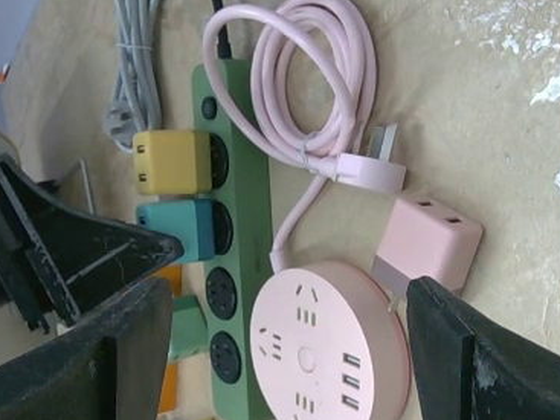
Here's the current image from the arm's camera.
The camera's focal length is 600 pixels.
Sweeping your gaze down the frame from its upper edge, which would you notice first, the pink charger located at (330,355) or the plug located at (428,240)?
the plug
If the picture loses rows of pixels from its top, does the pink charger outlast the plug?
yes
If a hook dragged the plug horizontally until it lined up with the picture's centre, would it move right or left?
left
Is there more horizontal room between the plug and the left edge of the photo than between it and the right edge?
yes
